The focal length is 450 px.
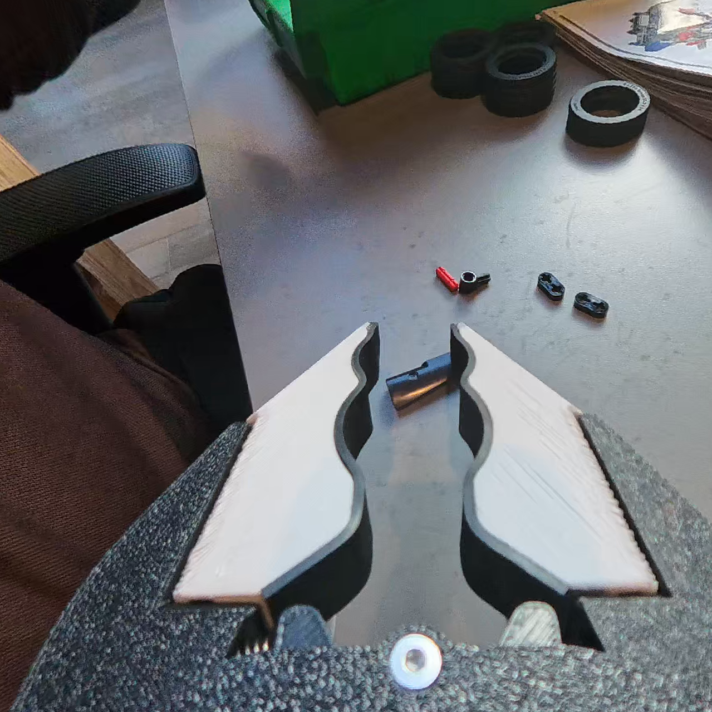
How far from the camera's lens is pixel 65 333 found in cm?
26.7

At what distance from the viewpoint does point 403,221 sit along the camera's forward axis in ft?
0.82

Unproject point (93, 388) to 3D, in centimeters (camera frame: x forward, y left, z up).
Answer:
(24.8, 12.8, -1.8)

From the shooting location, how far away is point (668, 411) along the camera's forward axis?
0.511 ft

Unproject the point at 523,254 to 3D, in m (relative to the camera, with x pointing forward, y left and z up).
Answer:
(0.216, -0.085, 0.050)

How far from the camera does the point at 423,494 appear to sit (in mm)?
167

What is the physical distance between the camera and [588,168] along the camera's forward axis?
0.23 meters

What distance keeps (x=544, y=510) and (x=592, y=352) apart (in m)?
0.13

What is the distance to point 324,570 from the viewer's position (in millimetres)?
67

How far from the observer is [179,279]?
17.20 inches

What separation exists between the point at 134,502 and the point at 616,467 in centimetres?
21.4

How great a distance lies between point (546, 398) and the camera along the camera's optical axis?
0.10m

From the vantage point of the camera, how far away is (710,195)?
0.20 metres

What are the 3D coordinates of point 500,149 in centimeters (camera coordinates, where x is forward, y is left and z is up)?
(26.2, -8.9, 12.2)
